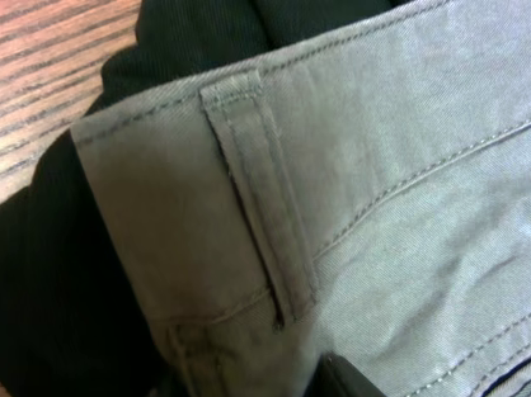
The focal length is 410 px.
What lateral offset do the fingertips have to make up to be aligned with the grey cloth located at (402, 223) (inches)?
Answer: That's 1.5 inches to the right.
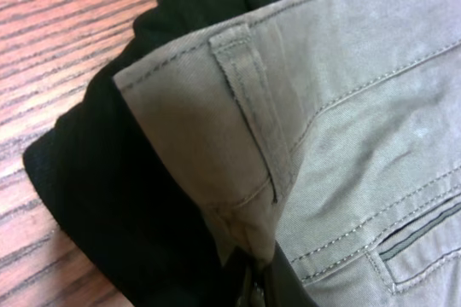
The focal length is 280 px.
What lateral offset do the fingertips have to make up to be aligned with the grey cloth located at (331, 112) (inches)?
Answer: That's 1.1 inches to the right.
